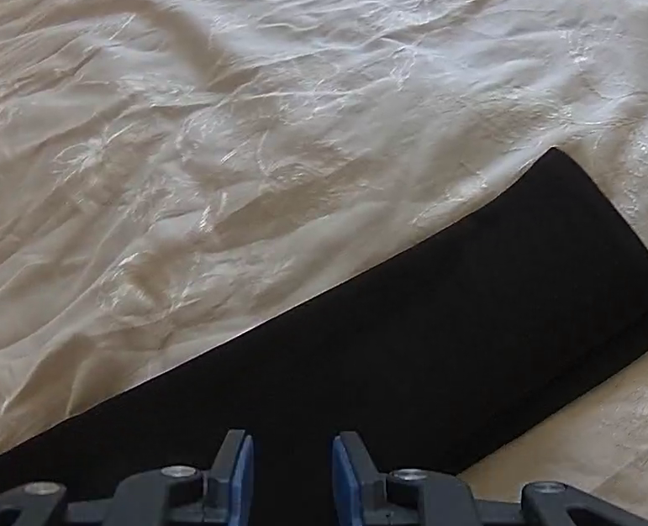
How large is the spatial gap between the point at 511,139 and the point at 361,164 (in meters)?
0.073

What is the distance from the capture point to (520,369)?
22.1 centimetres

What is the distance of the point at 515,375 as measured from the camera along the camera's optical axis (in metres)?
0.221

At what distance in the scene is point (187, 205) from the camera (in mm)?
309

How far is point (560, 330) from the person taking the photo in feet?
0.740

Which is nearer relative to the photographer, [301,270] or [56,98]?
[301,270]

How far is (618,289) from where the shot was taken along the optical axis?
0.227 metres

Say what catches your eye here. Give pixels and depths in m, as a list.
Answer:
- black pants (444,321): 0.238 m
- cream bedspread (188,34): 0.404 m

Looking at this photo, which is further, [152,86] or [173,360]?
[152,86]

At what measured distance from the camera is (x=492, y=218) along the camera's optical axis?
259mm

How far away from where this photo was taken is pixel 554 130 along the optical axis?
281mm

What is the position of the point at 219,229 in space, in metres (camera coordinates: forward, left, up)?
(0.295, 0.050, 0.016)

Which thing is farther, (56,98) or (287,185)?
(56,98)

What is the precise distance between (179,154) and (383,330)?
0.534 feet

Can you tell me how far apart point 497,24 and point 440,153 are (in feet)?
0.380

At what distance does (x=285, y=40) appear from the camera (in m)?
0.373

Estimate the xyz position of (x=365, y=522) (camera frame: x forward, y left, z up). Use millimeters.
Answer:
(90, -7, -40)

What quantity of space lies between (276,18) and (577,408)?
30.7 centimetres
